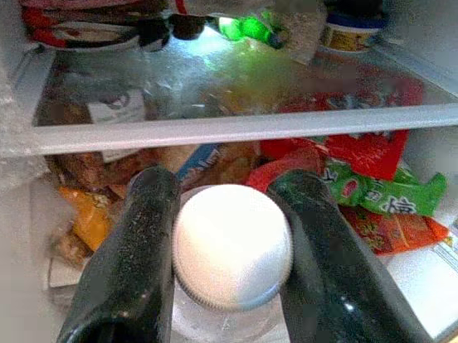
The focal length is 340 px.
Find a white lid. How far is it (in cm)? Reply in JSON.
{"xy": [232, 243], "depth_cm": 7.5}
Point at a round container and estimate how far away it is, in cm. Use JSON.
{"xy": [347, 34], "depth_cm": 49.4}
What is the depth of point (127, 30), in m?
0.435
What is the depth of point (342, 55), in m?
0.507
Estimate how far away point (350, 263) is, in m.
0.061
